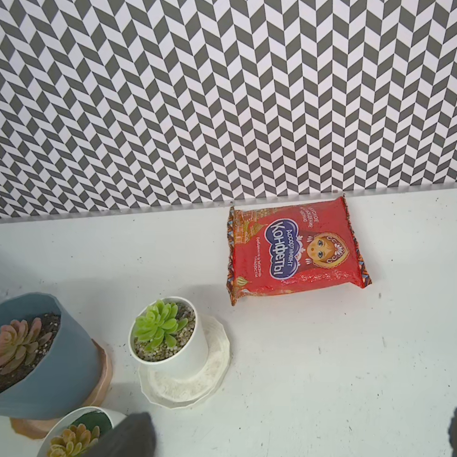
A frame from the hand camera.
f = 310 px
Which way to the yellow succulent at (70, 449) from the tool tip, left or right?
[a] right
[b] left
[b] left
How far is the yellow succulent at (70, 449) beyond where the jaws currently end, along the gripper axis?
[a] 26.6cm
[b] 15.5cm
[b] 15.5cm
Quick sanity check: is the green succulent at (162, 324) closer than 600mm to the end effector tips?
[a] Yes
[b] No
[a] Yes
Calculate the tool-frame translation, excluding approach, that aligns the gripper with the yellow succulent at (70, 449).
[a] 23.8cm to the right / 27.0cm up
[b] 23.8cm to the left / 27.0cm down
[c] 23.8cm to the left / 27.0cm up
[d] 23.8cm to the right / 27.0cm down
[b] 23.8cm to the left / 27.0cm down
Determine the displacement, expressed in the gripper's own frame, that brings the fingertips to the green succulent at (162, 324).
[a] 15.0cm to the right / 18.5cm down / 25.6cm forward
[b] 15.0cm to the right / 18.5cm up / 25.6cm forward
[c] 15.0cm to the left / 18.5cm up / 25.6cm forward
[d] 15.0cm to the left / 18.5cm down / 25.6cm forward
[d] 15.0cm to the left / 18.5cm down / 25.6cm forward
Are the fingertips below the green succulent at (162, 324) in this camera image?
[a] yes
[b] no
[a] yes
